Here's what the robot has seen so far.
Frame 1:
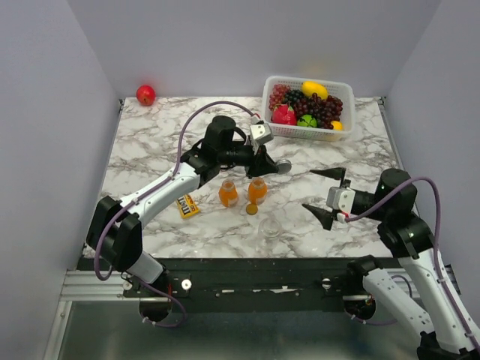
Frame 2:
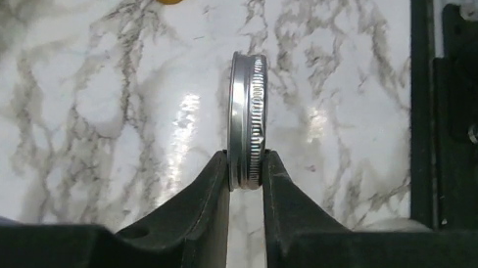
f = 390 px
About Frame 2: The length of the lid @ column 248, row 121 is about 0.05 m.
